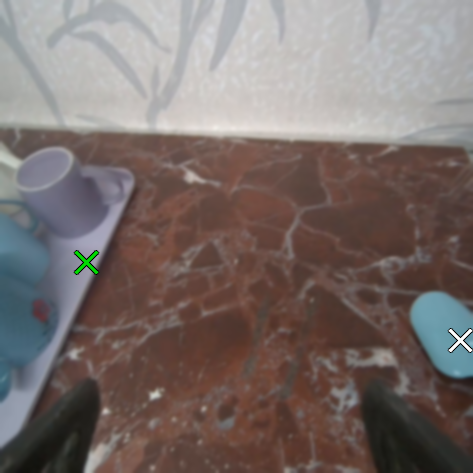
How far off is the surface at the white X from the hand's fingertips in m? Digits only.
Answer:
0.293
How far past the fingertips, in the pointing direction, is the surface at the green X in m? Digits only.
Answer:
0.249
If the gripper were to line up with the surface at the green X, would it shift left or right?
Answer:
left
